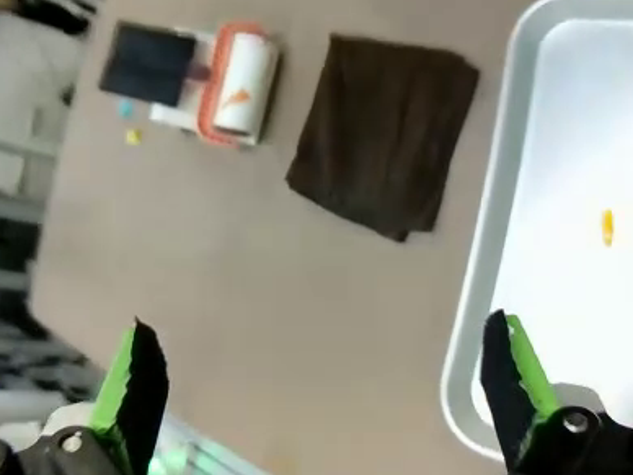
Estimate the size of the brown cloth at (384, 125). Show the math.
Physical size ~ 16.6 cm
Edge pixels: (353, 221), (410, 46)
Size in the image = sqrt((410 - 353)**2 + (221 - 46)**2) = 184 px
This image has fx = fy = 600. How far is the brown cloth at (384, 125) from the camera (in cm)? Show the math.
Depth = focal length * physical size / size in the image = 600 * 16.6 / 184 = 54.1 cm
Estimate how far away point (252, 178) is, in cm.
63.7
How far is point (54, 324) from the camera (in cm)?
85.2
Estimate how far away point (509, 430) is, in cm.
10.3
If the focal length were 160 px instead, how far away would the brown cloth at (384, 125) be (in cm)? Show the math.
Depth = focal length * physical size / size in the image = 160 * 16.6 / 184 = 14.4 cm
